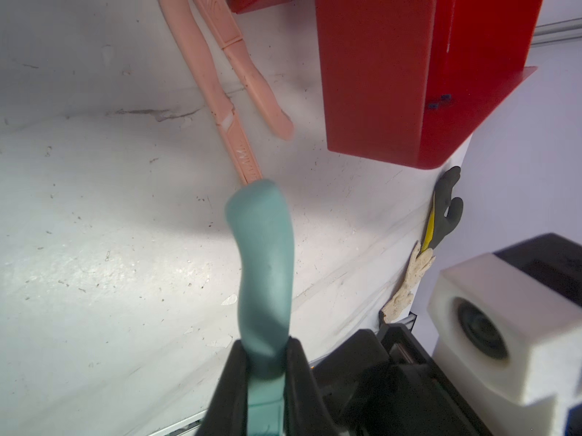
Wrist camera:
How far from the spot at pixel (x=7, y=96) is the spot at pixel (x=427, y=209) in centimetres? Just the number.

66

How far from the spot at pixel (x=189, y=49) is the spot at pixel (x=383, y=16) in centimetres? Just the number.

12

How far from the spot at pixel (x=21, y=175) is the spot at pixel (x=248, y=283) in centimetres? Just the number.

14

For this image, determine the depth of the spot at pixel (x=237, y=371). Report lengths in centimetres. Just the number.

8

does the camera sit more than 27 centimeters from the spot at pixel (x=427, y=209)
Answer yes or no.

Yes.

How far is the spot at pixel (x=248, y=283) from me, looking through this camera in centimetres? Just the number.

9

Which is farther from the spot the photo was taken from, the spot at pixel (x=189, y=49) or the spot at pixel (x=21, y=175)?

spot at pixel (x=189, y=49)

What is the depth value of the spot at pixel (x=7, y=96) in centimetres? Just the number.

11

